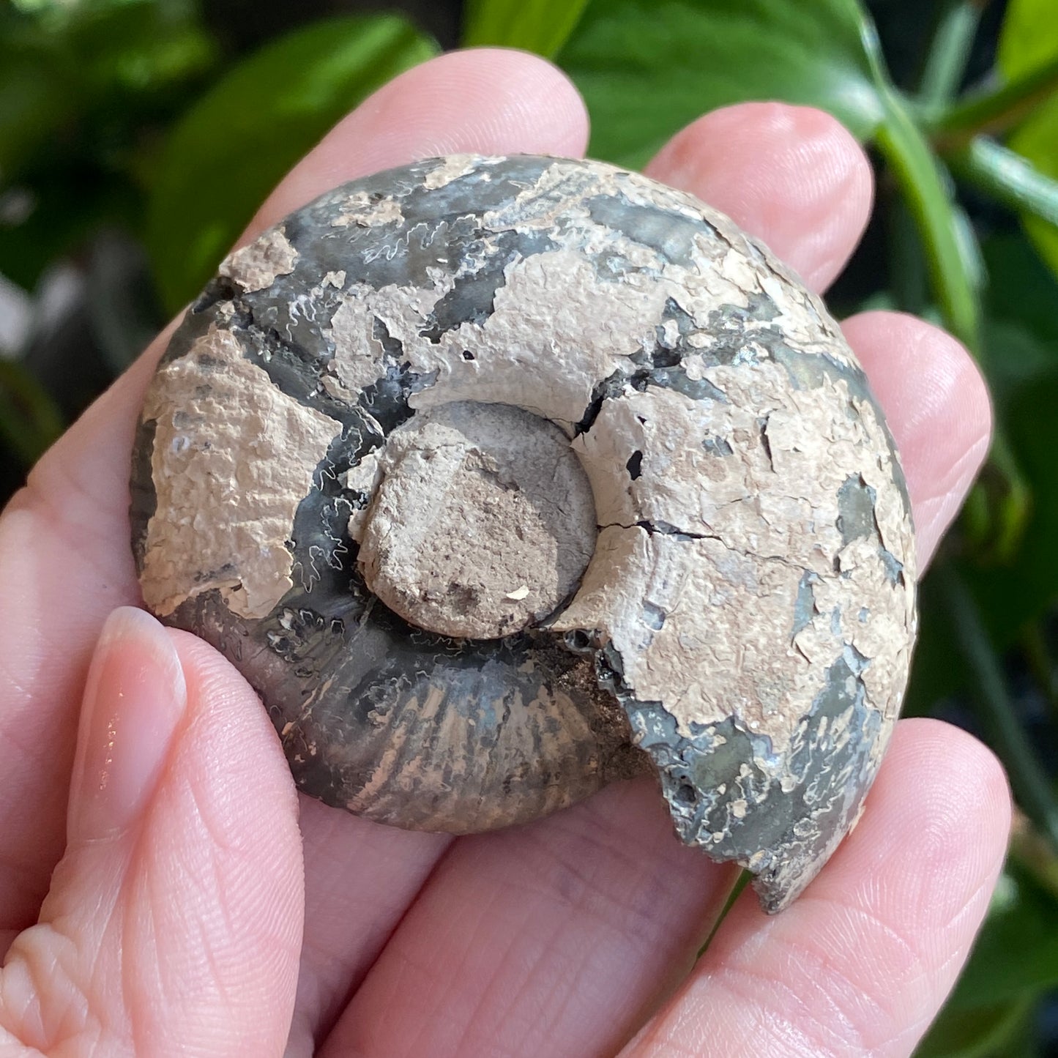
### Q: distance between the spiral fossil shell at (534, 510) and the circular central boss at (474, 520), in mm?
5 millimetres

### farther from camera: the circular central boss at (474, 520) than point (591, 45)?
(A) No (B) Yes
(A)

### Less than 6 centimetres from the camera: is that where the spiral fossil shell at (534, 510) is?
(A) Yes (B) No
(B)

